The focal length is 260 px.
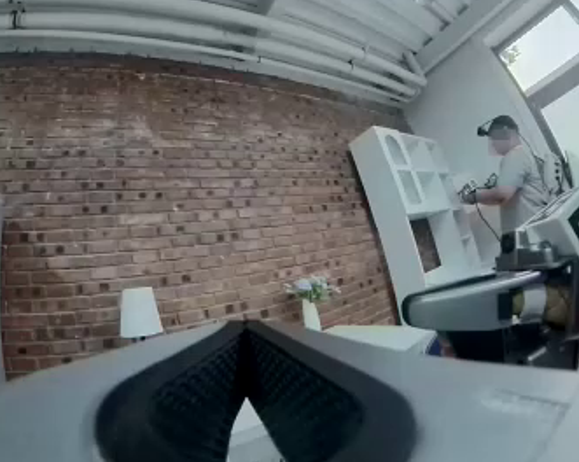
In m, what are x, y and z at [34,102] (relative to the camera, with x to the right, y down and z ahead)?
(-1.263, -0.629, 0.845)

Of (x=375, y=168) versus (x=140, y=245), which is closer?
(x=140, y=245)

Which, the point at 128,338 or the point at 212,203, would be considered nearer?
the point at 128,338

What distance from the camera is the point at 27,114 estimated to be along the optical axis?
82.0cm

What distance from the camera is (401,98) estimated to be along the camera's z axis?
2514 mm

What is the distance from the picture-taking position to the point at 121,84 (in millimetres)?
1137

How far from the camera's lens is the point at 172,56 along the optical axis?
1355 mm

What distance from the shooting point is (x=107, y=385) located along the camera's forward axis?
0.189 ft

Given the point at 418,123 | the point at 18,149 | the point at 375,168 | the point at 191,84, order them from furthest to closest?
the point at 418,123 > the point at 375,168 > the point at 191,84 > the point at 18,149

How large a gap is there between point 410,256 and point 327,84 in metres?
1.52

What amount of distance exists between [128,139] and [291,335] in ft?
4.51

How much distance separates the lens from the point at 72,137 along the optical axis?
94.8cm

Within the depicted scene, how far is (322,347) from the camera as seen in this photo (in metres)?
0.10

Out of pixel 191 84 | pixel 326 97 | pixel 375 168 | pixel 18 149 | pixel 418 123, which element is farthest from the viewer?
pixel 418 123

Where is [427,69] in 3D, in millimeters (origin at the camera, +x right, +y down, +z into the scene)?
(1486, -1589, 2354)

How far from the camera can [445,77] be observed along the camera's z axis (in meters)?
2.29

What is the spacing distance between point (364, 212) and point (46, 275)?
6.230 feet

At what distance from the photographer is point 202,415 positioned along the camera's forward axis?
7.9 centimetres

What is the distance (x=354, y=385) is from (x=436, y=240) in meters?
2.43

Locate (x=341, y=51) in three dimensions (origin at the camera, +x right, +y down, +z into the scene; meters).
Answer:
(0.431, -1.282, 1.691)

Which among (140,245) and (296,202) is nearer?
(140,245)

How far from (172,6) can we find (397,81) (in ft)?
7.07

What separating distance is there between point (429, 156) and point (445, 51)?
3.883 ft
